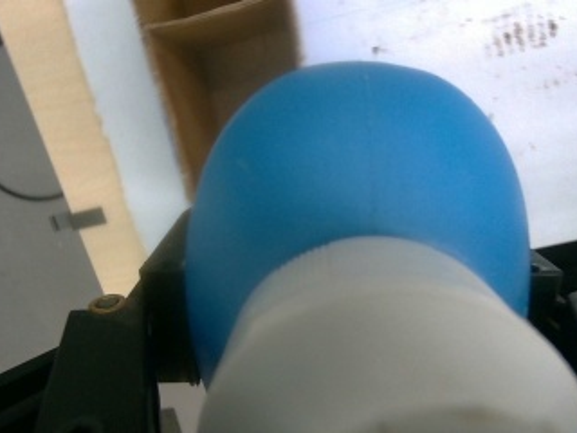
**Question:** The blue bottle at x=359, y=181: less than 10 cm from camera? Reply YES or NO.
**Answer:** YES

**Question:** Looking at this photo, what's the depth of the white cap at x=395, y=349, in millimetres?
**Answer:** 51 mm

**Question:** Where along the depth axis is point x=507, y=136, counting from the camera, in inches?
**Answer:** 17 in

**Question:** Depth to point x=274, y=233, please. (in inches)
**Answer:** 3 in

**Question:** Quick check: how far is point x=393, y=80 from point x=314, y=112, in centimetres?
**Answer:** 2 cm

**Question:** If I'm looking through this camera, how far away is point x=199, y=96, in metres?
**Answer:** 0.36 m

